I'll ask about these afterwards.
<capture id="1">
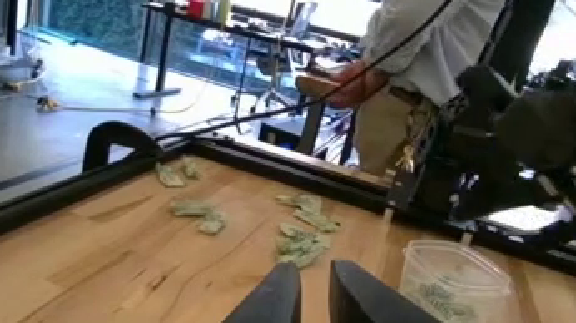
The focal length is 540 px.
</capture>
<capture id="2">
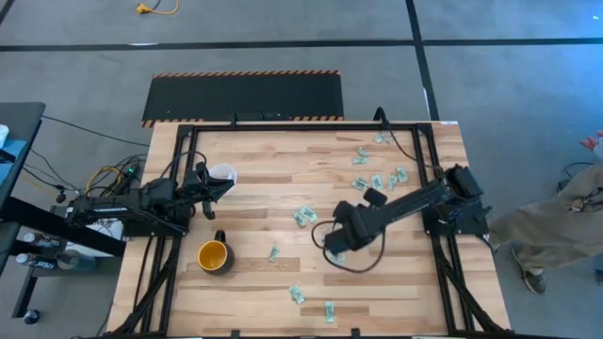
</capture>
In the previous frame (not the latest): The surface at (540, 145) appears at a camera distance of 375 mm.
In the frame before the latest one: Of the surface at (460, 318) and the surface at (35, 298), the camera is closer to the surface at (35, 298).
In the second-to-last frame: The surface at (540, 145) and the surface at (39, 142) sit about 3381 mm from each other.
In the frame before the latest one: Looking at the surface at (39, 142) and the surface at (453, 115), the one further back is the surface at (39, 142).
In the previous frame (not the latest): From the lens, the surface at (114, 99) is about 4082 mm away.
